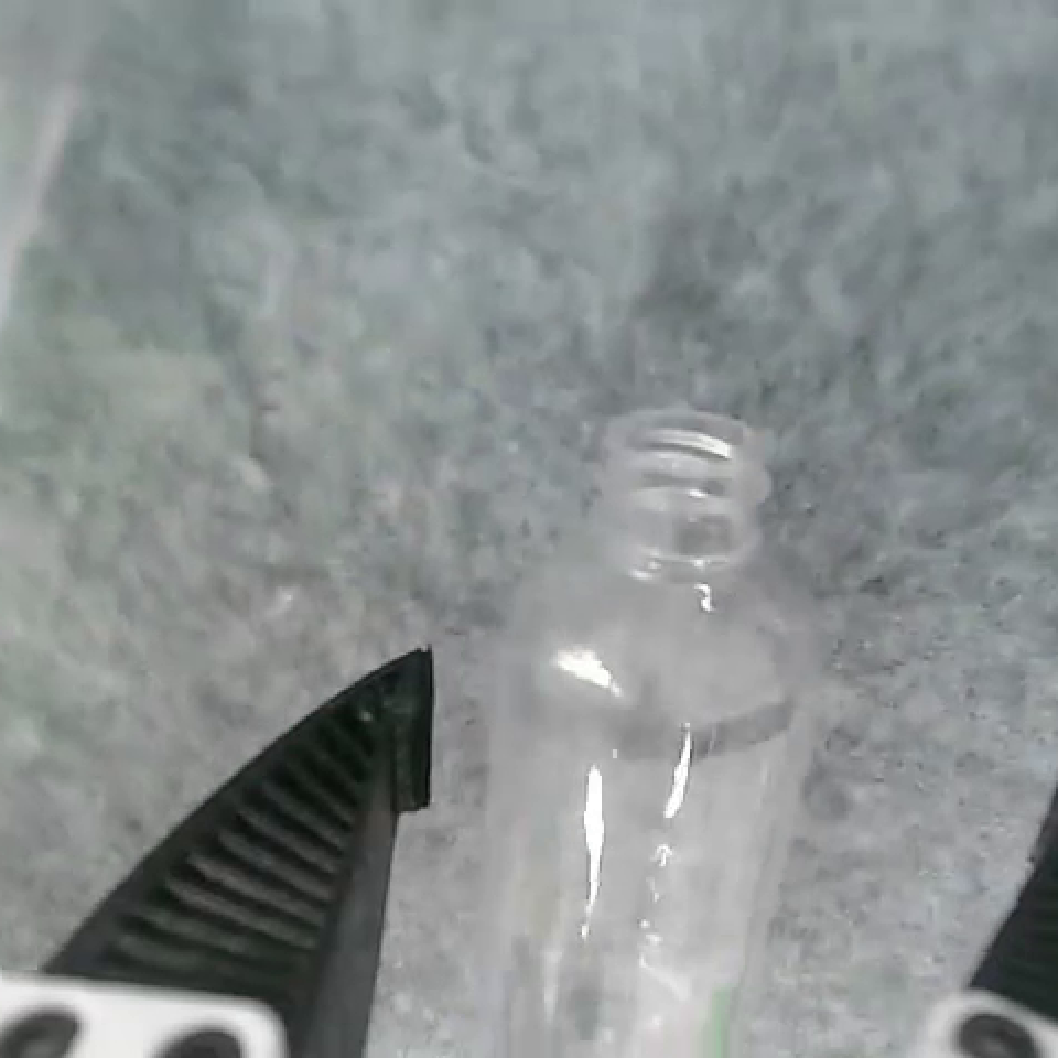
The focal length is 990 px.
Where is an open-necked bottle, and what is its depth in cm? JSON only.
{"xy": [653, 664], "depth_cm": 13.4}
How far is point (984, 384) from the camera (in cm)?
12.8
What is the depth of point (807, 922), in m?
0.172
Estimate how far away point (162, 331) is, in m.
0.130
